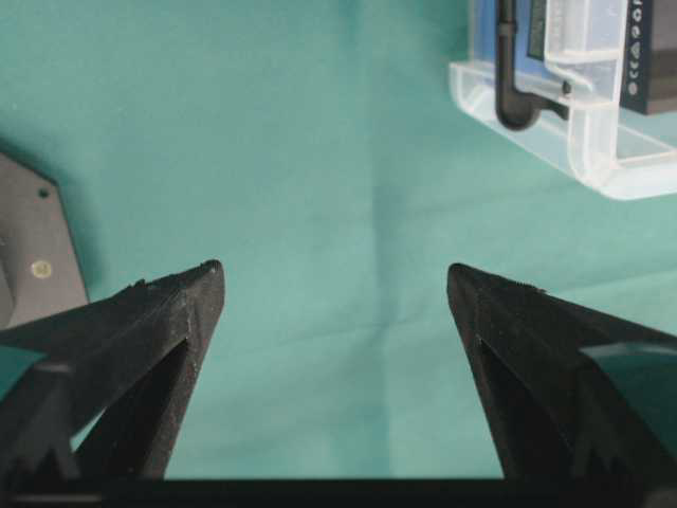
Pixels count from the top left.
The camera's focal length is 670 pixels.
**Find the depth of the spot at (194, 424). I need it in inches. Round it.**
19 in

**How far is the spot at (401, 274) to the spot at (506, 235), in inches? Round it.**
3 in

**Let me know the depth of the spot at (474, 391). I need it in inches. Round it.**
20 in

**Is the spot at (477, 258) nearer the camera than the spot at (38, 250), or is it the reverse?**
The spot at (38, 250)

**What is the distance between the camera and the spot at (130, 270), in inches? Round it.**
16 in

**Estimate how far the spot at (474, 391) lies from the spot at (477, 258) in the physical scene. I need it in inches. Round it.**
4 in

